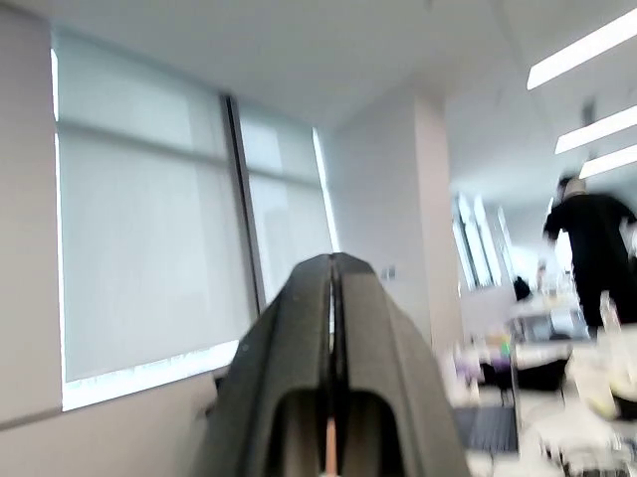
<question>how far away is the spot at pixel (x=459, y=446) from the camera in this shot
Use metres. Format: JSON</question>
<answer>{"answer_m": 0.051}</answer>
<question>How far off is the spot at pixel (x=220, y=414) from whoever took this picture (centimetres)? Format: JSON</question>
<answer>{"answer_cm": 5.5}</answer>
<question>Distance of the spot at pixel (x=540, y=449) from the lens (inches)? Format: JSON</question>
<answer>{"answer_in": 29.2}</answer>
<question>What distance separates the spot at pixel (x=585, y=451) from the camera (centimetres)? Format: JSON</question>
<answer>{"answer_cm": 68.3}</answer>
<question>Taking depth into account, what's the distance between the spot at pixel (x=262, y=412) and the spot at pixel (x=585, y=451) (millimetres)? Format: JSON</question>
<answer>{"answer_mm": 980}</answer>
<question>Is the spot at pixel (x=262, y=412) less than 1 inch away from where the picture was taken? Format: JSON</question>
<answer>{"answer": false}</answer>
